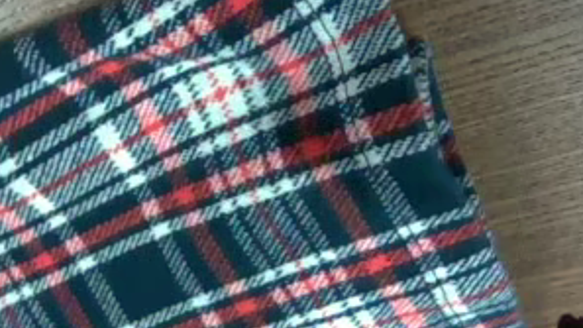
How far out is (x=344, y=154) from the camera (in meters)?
0.139

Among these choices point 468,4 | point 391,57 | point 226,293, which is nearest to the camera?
point 391,57

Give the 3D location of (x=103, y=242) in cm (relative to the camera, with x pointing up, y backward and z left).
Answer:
(-2.1, -17.2, 5.1)

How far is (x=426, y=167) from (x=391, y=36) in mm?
29

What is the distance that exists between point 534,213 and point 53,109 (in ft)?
0.420

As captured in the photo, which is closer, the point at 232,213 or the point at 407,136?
the point at 407,136

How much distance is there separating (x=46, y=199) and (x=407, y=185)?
3.63 inches

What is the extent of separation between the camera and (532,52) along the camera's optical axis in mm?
153

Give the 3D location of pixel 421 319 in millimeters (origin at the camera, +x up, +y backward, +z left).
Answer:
(-39, -167, -33)

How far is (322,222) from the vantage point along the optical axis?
0.153 metres

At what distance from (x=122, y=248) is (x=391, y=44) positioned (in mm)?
93

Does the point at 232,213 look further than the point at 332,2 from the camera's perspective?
Yes

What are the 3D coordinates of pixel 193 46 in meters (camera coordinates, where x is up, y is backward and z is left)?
(0.026, -0.136, 0.021)

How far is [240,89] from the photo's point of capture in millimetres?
146

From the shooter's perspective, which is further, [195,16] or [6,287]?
[6,287]

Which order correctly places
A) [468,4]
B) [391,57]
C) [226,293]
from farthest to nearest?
[226,293]
[468,4]
[391,57]

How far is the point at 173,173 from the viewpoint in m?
0.159

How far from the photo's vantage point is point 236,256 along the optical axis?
16.4 centimetres

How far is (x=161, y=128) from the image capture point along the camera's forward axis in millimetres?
154

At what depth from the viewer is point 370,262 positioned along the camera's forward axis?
157mm

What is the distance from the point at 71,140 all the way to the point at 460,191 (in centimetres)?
9.2

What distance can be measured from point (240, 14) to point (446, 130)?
6.1 centimetres

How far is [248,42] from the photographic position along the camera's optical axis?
13.4 centimetres
